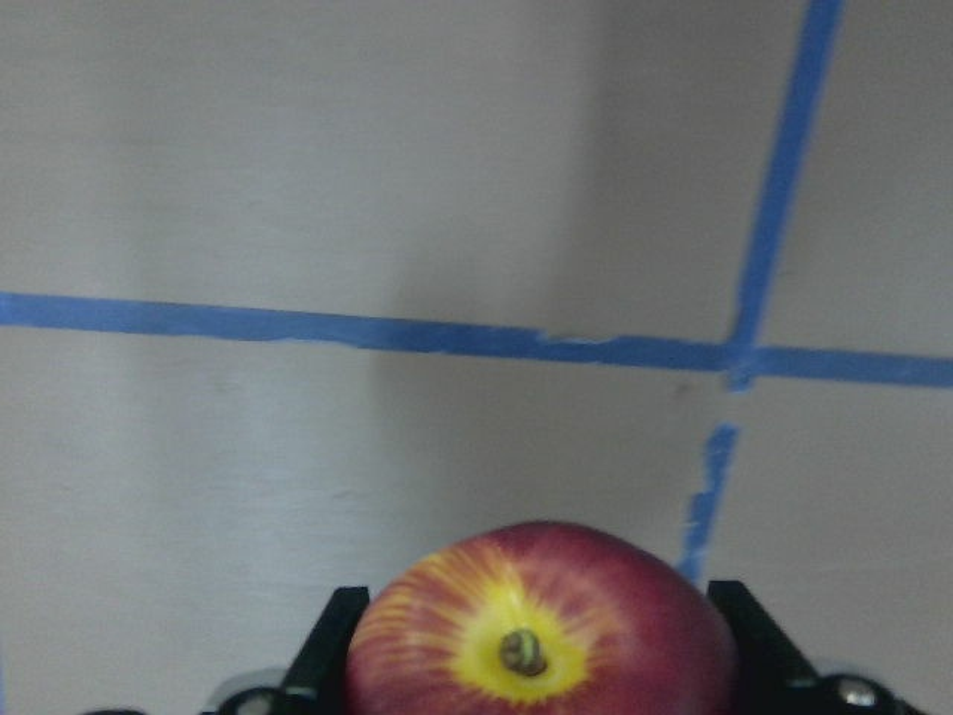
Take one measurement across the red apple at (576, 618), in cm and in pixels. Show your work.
Actual size ≈ 6.7 cm
Endpoints: (362, 618), (719, 618)
Size in pixels = 719 − 362 = 357 px
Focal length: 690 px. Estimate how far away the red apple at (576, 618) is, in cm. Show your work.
Depth = focal length × actual size / size in pixels = 690 × 6.7 / 357 = 12.9 cm
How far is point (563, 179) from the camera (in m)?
0.207
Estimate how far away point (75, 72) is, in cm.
18.7
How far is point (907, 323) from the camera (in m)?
0.230
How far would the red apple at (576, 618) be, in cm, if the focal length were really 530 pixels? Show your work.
Depth = focal length × actual size / size in pixels = 530 × 6.7 / 357 = 9.9 cm
